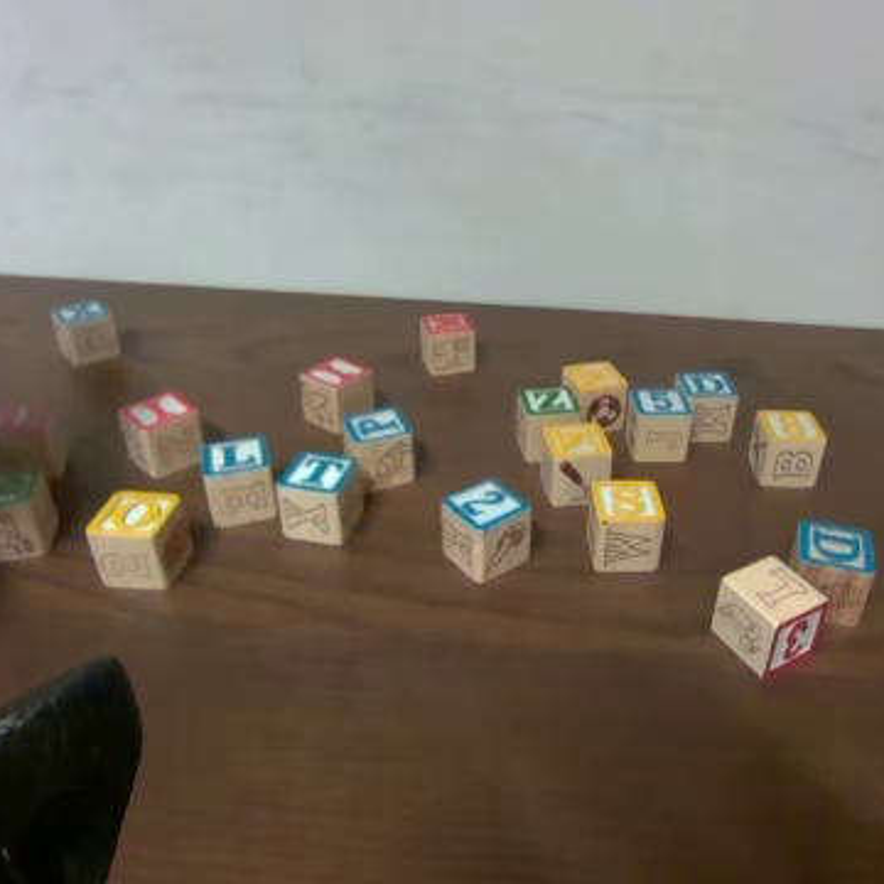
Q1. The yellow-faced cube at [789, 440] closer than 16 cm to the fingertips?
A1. no

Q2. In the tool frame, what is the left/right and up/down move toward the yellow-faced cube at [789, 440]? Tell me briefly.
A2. It's 12.8 cm right and 9.8 cm down.

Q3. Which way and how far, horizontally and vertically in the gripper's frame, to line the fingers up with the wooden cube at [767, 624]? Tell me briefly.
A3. Shift 8.8 cm right and 11.8 cm down.

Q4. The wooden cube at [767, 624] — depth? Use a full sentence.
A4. Seen from the camera, the wooden cube at [767, 624] lies at a depth of 30.1 cm.

